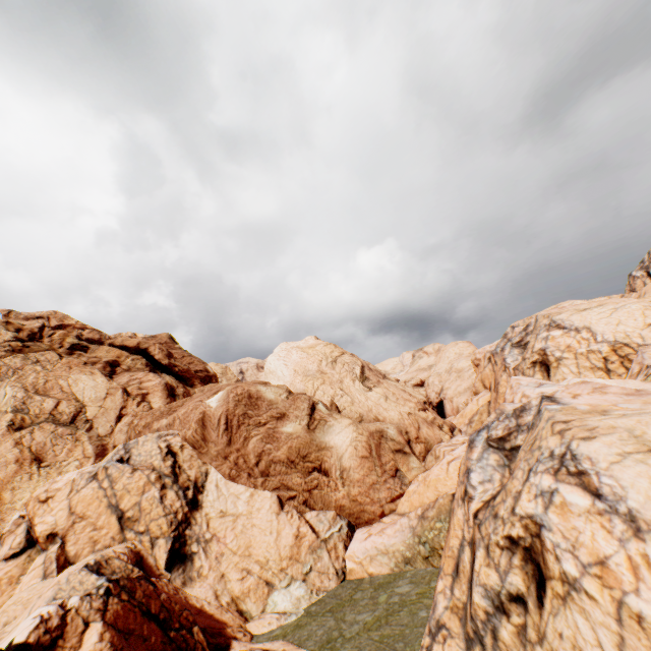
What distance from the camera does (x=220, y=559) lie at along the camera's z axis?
19.0 metres

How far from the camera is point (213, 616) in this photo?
15359 millimetres

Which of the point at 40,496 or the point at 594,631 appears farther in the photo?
the point at 40,496

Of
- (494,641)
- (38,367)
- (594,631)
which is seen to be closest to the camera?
(594,631)

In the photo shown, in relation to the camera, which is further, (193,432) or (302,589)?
(193,432)

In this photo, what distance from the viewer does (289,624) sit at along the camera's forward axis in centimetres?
1537

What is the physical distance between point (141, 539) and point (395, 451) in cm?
1833

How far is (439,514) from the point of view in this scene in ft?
59.2

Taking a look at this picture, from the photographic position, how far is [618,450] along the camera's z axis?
764 centimetres

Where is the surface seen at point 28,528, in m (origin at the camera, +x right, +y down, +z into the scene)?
(-19.04, 13.03, 20.91)

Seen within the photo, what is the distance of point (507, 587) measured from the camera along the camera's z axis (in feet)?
28.0

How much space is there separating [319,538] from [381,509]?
5.40m

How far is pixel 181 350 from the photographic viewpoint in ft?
168

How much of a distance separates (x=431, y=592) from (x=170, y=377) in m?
37.7

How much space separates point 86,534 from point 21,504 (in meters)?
8.41

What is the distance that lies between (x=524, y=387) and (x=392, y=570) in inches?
503

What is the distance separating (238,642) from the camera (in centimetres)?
1377

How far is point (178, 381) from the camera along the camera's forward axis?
4303cm

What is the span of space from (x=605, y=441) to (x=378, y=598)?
13717 millimetres

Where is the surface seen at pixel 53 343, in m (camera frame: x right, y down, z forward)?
(-30.54, 2.00, 36.53)

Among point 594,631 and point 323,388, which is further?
point 323,388

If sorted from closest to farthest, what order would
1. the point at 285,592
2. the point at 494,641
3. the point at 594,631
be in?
the point at 594,631 → the point at 494,641 → the point at 285,592

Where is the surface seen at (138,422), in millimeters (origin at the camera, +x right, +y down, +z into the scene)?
(-18099, 9419, 31562)
